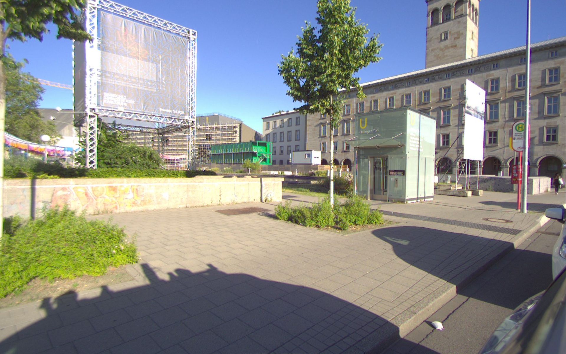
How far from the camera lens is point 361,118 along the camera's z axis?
1495cm

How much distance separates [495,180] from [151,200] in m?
27.1

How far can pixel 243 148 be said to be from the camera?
79.1 meters

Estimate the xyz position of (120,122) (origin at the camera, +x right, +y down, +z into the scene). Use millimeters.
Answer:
(-10186, -3152, 18776)

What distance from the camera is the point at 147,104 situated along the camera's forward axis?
1490 centimetres

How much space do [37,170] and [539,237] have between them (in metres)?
16.3

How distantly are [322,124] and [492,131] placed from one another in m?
36.0

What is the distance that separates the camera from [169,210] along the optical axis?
8630 mm

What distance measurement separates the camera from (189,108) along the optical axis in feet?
53.7

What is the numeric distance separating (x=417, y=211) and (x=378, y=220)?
3018 mm

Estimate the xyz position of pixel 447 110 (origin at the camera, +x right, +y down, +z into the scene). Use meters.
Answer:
(32.24, -11.60, 56.25)

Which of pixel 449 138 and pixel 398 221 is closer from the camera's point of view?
pixel 398 221

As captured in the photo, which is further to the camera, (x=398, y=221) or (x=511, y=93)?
(x=511, y=93)

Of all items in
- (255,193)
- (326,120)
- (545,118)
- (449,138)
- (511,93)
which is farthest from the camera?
(326,120)

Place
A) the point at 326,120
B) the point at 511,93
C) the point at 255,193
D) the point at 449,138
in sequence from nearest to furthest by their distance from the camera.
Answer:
the point at 255,193
the point at 511,93
the point at 449,138
the point at 326,120

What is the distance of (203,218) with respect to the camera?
756cm

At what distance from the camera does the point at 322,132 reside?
74.6 meters

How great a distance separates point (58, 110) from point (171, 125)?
618 cm

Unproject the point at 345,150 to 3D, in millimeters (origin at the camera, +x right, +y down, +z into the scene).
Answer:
(15620, -5268, 69557)

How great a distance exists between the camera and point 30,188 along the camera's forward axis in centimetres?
687

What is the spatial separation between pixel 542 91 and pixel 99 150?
187 feet

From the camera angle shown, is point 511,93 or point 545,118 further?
point 511,93

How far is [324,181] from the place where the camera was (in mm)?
19379
